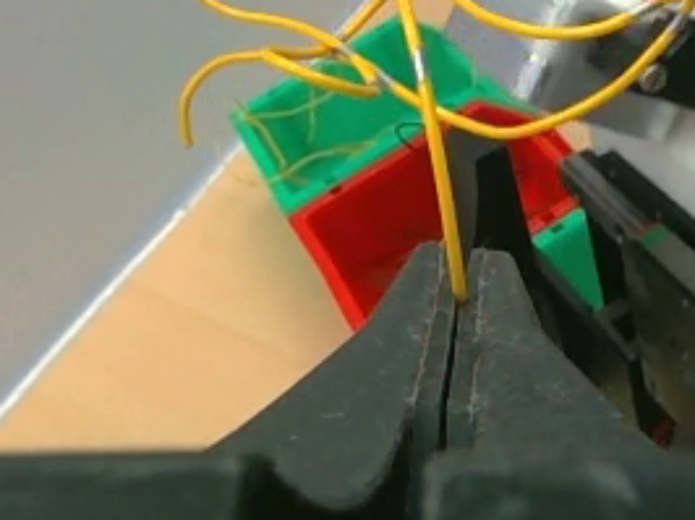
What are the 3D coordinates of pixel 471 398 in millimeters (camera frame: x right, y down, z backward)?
(11, 12, -91)

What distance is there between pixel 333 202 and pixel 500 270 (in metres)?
0.520

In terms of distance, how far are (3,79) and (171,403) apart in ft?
0.754

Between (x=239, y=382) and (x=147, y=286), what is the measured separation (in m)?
0.130

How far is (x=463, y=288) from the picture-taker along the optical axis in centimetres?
12.4

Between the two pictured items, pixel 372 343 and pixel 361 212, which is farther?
pixel 361 212

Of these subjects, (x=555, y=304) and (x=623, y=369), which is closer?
(x=623, y=369)

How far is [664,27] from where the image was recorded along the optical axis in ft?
0.587

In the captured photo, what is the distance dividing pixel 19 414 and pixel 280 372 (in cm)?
19.1

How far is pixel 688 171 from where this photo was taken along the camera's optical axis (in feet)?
0.677

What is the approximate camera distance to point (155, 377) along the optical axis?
711 millimetres

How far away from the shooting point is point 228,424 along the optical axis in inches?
26.15

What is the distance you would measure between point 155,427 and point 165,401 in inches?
0.74

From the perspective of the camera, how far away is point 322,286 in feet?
2.310

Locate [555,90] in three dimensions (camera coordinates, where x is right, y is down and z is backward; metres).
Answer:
(0.039, -0.031, -0.185)

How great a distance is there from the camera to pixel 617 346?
10.29 inches

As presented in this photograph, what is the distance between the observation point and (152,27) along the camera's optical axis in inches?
29.07

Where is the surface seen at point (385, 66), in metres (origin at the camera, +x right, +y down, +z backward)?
(0.028, -0.139, -0.732)

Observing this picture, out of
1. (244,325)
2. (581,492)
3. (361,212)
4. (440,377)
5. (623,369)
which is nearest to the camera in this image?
(581,492)

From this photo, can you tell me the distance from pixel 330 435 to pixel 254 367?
0.605 m

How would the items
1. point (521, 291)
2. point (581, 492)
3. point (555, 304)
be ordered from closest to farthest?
point (581, 492), point (521, 291), point (555, 304)

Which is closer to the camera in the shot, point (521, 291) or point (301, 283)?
point (521, 291)

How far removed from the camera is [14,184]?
2.297ft
